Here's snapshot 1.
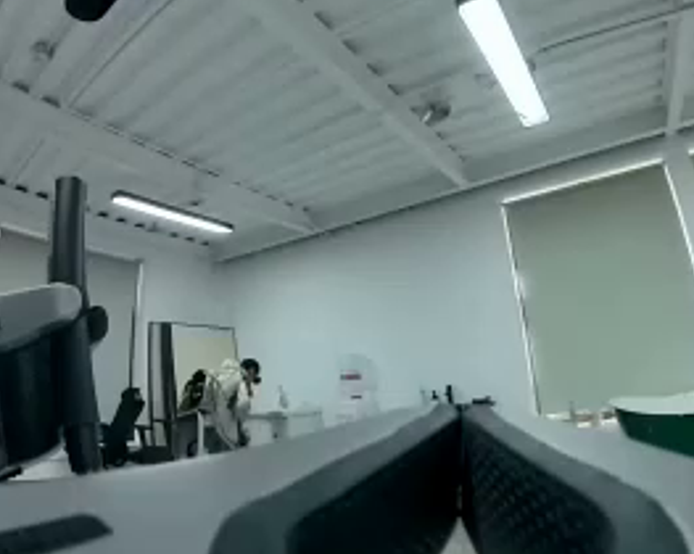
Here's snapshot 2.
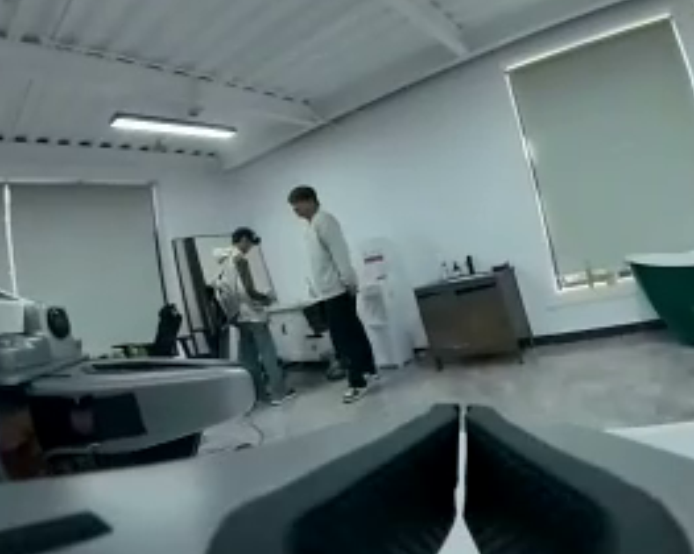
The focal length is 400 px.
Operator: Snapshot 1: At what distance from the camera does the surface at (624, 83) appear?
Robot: ~2.10 metres
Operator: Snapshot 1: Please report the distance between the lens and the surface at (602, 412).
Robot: ~2.67 metres
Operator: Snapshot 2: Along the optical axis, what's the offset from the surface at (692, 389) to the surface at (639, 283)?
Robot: ~0.66 metres
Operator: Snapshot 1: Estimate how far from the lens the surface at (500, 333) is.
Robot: ~3.20 metres
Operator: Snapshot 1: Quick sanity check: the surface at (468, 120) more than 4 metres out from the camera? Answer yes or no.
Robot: No
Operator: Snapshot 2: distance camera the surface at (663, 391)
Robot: ~1.65 metres
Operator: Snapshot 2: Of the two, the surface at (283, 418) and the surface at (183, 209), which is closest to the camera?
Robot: The surface at (283, 418)
